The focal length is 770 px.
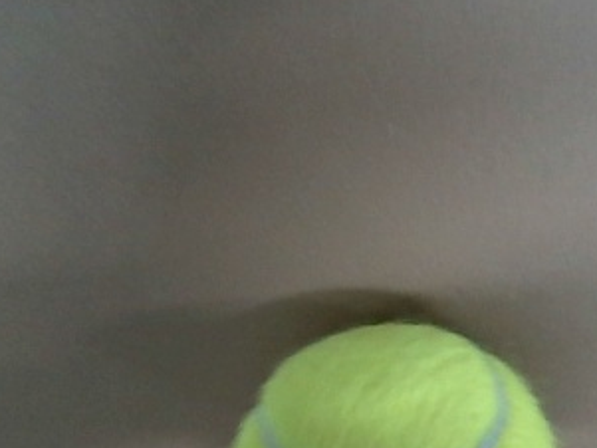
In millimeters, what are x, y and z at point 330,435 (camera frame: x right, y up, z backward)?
(6, -38, -135)

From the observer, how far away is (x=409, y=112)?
0.482ft

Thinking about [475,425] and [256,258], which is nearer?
[475,425]

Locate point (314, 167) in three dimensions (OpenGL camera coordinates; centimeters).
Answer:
(0.3, 1.1, -15.3)

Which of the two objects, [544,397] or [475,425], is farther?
[544,397]

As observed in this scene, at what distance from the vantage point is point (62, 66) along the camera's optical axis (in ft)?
0.484

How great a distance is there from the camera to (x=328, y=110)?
14.8 centimetres

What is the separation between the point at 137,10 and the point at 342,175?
4.8 centimetres

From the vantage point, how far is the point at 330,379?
14.2 centimetres

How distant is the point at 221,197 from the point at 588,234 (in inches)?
3.00

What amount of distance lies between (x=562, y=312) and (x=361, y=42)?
74 mm

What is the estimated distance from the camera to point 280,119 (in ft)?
0.491

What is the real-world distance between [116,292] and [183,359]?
22mm

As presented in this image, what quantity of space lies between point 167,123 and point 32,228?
0.127 ft

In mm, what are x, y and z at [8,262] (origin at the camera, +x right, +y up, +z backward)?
(-62, -9, -168)

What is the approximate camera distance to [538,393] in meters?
0.176

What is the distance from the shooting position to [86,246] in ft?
0.542

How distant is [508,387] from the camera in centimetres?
14.7

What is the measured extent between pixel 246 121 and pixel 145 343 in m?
0.059

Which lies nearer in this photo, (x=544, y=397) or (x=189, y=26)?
(x=189, y=26)

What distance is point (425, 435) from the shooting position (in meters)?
0.133
